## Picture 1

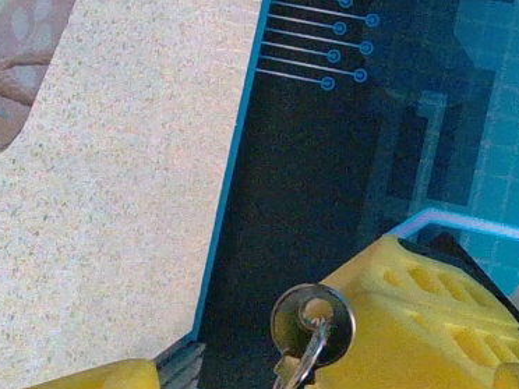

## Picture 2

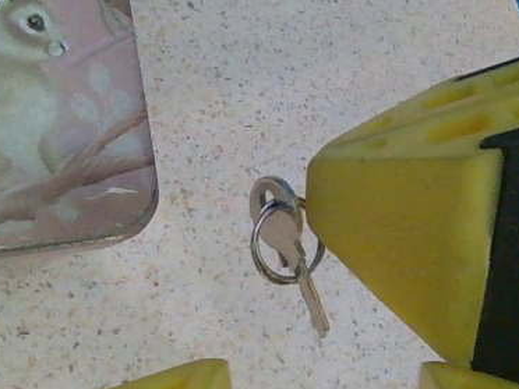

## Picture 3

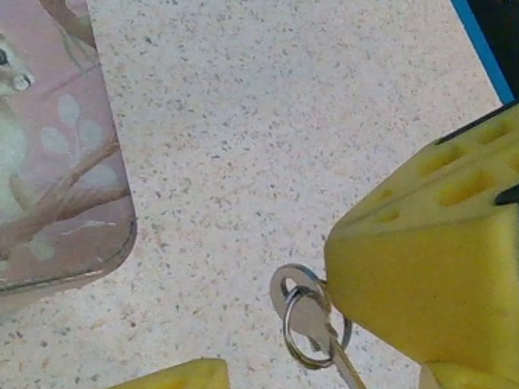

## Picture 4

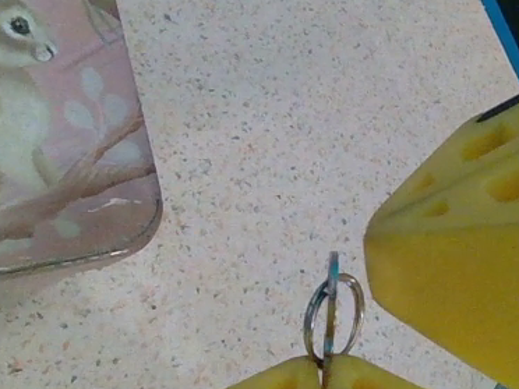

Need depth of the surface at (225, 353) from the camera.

about 24.0cm

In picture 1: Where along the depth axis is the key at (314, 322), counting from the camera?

about 9.3cm

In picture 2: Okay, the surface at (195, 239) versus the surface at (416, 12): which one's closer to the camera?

the surface at (195, 239)

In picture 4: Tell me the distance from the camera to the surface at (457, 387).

about 32.9cm

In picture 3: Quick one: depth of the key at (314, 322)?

about 11.3cm

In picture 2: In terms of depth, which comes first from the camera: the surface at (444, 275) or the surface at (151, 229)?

the surface at (444, 275)

